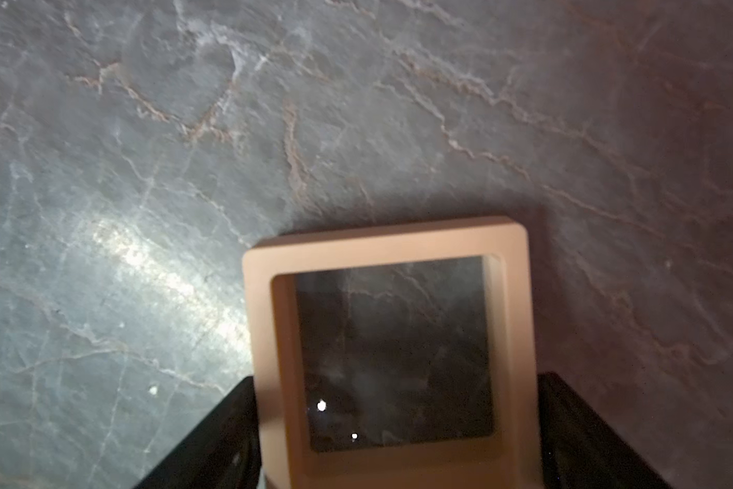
### Relative to the gripper's current aim, how far over and up or down is the beige box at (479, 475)?
22 mm to the right / 15 mm down

### Estimate depth: the beige box.
92 mm

